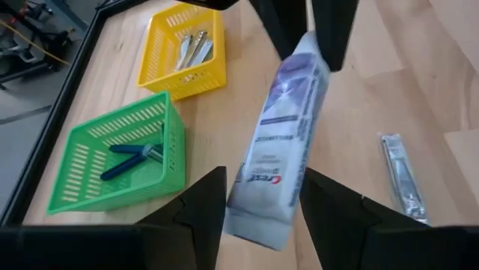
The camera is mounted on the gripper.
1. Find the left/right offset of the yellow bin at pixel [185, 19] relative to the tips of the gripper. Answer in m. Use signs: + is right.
-0.10
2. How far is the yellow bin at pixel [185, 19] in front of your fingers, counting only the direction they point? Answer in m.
0.32
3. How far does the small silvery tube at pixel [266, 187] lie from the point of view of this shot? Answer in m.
0.08
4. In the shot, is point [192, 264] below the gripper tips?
yes
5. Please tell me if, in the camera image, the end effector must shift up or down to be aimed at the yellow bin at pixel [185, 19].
up
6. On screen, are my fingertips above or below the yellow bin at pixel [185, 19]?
below
